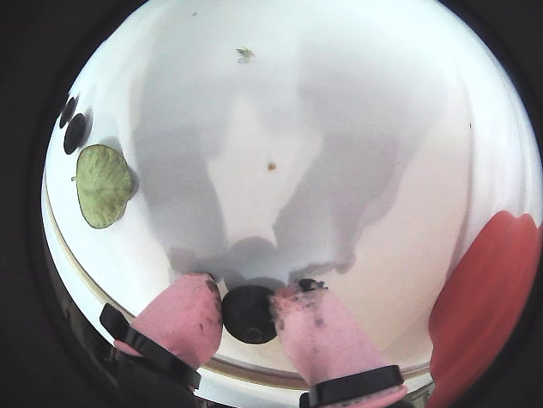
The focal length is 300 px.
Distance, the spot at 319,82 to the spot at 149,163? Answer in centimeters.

7.8 centimeters

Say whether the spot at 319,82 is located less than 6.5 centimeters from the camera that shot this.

No

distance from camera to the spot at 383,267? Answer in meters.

0.128 meters

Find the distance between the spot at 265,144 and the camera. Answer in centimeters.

12.7 centimeters

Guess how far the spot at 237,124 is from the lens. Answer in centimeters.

12.6 centimeters

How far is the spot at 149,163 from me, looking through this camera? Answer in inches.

4.9 inches

